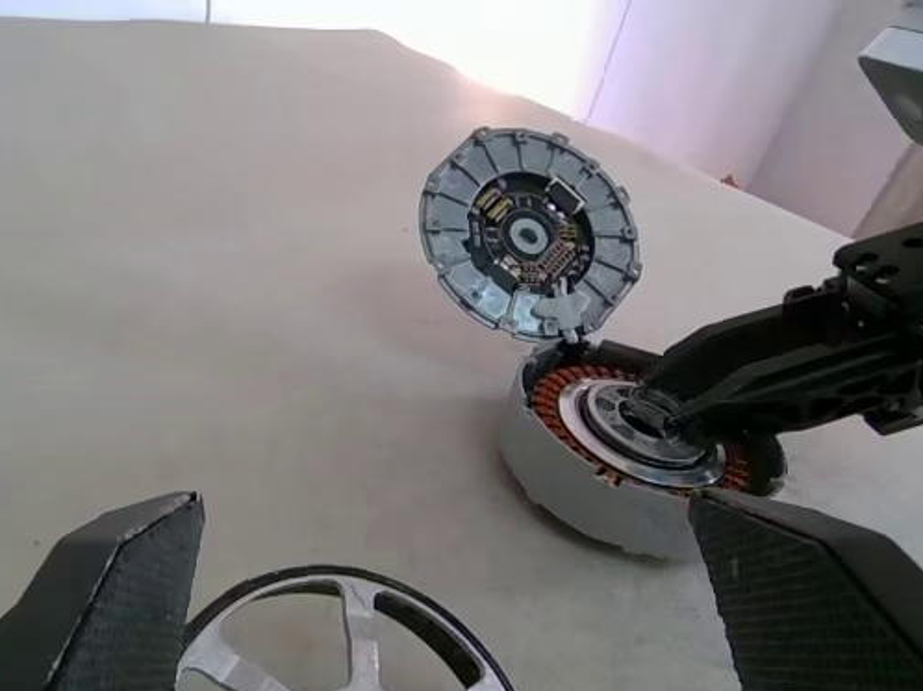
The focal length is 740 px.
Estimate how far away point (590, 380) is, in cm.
24.6
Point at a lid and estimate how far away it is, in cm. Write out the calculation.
Position in the image: (529, 236)
Edge pixels: (445, 161), (613, 310)
Apparent span = √((613 − 445)² + (310 − 161)²) = 225 px
Actual span ≈ 7.8 cm
Distance = focal length × actual span ÷ apparent span = 740 × 7.8 ÷ 225 = 25.7 cm
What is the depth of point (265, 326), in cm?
26.7
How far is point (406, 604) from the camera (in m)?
0.15
